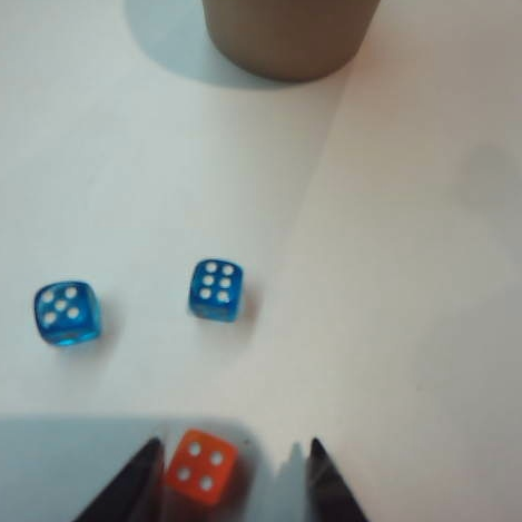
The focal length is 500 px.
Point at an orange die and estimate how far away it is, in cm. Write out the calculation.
Pixel: (203, 468)
Opposite edges: (174, 455), (230, 480)
Span in pixels = √((230 - 174)² + (480 - 455)²) = 61 px
True span ≈ 1.2 cm
Depth = focal length × true span / span in pixels = 500 × 1.2 / 61 = 9.8 cm
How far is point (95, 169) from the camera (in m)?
0.140
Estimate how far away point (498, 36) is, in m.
0.177
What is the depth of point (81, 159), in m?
0.141
